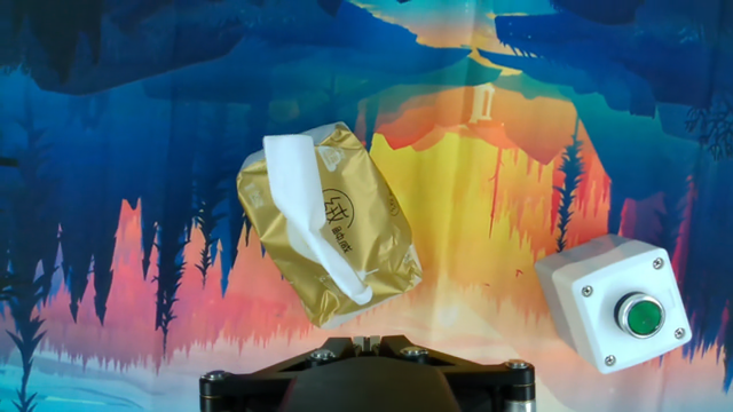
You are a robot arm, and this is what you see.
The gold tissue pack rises 8.9 centimetres from the work surface.
